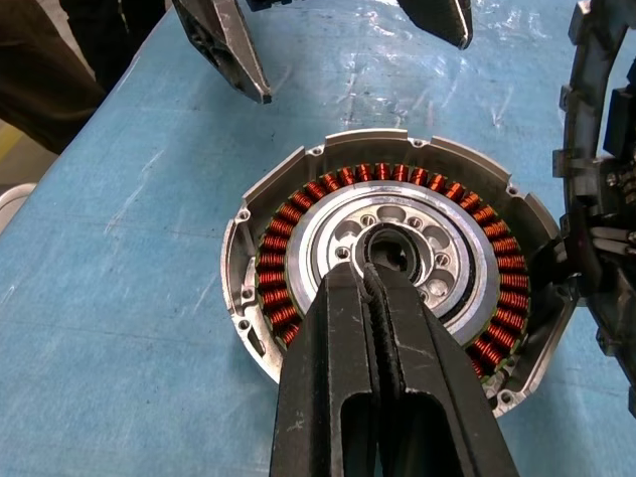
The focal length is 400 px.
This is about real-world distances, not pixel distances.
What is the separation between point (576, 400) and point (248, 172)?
0.15 metres

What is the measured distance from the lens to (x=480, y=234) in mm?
119

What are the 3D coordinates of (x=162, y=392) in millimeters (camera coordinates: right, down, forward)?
(-50, 50, 126)

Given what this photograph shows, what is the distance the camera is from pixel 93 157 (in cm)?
18.7

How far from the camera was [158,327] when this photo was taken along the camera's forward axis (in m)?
0.14

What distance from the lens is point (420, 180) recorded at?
0.13 meters

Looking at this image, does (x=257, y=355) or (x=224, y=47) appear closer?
(x=257, y=355)

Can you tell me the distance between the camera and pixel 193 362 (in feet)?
0.43

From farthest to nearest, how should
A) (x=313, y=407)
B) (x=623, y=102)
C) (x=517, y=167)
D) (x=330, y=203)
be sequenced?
1. (x=517, y=167)
2. (x=330, y=203)
3. (x=623, y=102)
4. (x=313, y=407)

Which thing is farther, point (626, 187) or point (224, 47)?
point (224, 47)

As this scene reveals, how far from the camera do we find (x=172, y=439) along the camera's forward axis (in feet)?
0.39

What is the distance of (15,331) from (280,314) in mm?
99

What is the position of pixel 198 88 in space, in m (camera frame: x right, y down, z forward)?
(-0.067, -0.085, 0.222)

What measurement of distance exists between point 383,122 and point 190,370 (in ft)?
0.49

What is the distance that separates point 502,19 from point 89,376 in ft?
1.03

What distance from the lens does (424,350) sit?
0.07 m

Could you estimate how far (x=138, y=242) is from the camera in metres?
0.16

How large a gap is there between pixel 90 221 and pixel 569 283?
0.571ft

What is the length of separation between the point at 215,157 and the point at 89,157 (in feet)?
0.20

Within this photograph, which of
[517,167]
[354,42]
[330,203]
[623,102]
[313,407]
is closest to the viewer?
[313,407]

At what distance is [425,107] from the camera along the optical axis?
0.700 ft

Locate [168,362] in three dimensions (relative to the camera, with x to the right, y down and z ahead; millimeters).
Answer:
(-50, 42, 131)

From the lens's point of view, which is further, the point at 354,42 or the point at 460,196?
the point at 354,42
